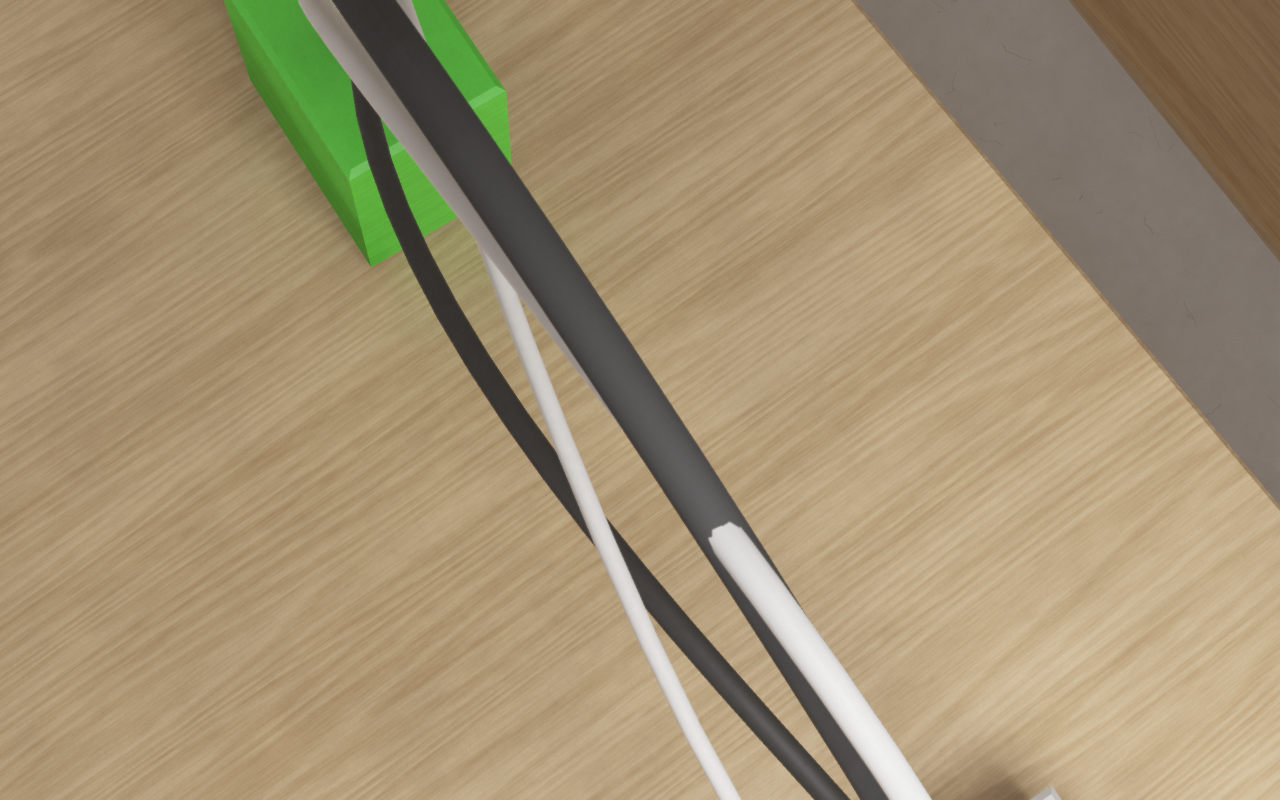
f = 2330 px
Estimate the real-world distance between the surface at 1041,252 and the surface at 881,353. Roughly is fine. About 6 centimetres, straight-line.
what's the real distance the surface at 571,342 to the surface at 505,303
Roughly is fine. That's roughly 6 centimetres.
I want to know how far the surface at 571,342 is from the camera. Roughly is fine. Roughly 41 centimetres from the viewpoint.
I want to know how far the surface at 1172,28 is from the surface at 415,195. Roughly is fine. They're about 83 centimetres apart.
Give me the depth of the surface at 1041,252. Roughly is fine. That's 73 centimetres.
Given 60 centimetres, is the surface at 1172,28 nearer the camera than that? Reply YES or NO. NO
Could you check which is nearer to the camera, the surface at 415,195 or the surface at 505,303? The surface at 505,303 is closer to the camera.
